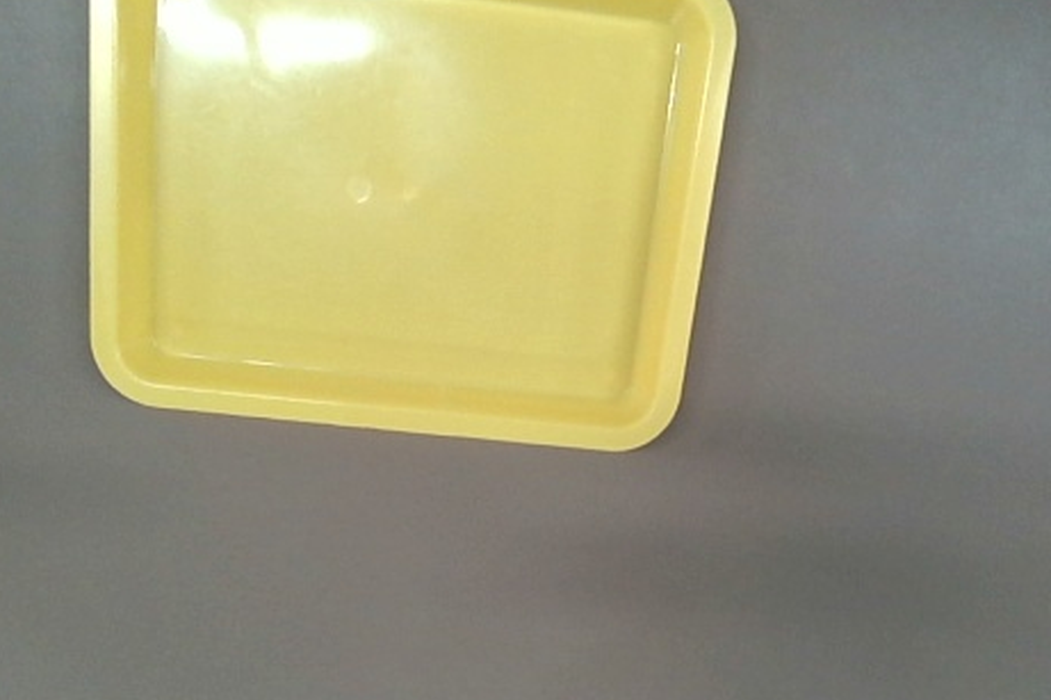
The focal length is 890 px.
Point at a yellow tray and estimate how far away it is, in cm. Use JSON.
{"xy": [400, 181], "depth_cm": 50.0}
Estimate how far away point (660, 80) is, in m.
0.49
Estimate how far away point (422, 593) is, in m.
0.56
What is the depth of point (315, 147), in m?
0.49
